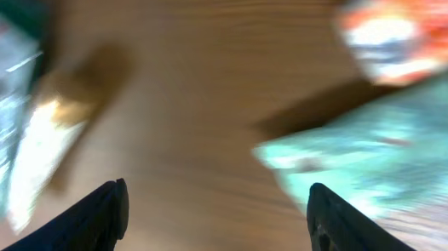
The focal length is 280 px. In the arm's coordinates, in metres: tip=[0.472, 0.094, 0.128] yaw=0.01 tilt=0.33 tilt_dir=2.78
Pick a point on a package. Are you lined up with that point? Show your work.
Package: at (412, 24)
Where the gripper would land: (264, 91)
Error right in the picture ≈ 0.085 m
Error up in the picture ≈ 0.054 m
Picture right, in the arm's axes = (cos(yaw), sin(yaw)) = (cos(0.01), sin(0.01)) = (1.000, 0.010)
Picture up, in the arm's axes = (-sin(yaw), cos(yaw)) = (-0.010, 1.000)
Move = error right · picture right + error up · picture up = 0.085 · (1.000, 0.010) + 0.054 · (-0.010, 1.000) = (0.084, 0.055) m
New position = tip + move = (0.472, 0.094) + (0.084, 0.055) = (0.556, 0.149) m
Distance to move = √(0.084² + 0.055²) = 0.100 m
Lined up (within 0.02 m)? 0.100 ≥ 0.02, so no
